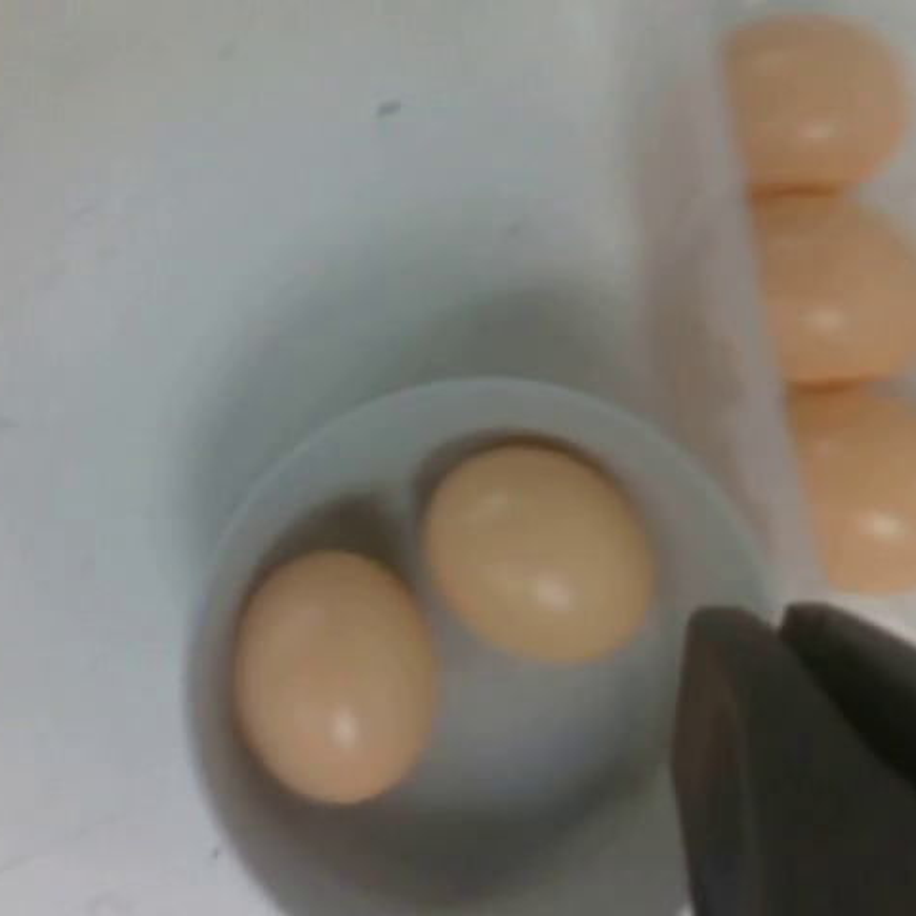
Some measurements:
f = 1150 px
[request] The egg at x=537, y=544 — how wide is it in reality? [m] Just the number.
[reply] 0.054
